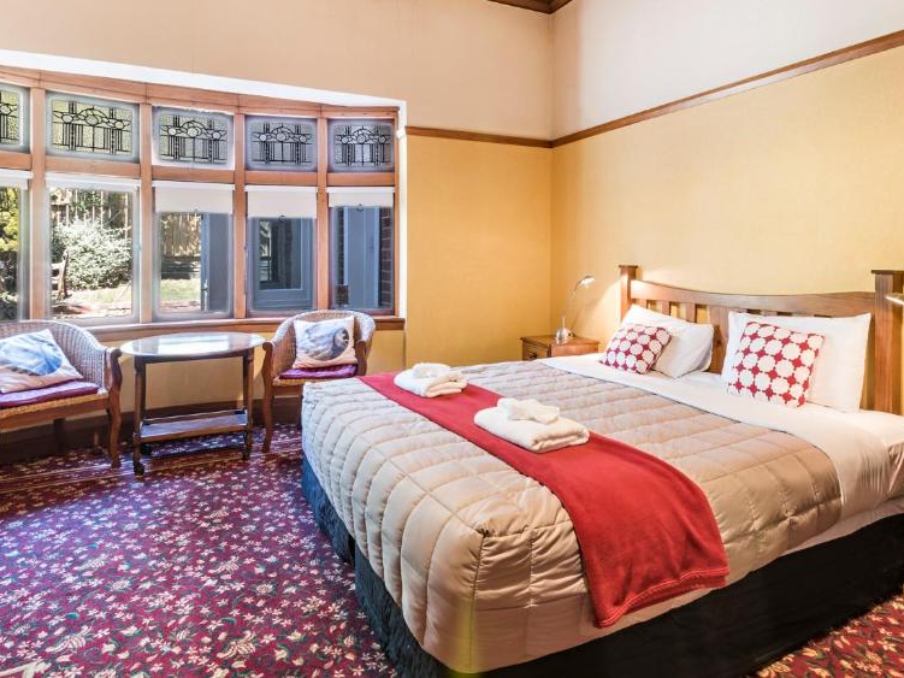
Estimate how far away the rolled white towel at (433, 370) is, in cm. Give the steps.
Edge pixels: (411, 371), (461, 371)
True size ≈ 26.2 cm
Size in the image = 461 − 411 = 50 px
Focal length ≈ 590 px
Depth = focal length × true size / size in the image = 590 × 26.2 / 50 = 309.2 cm
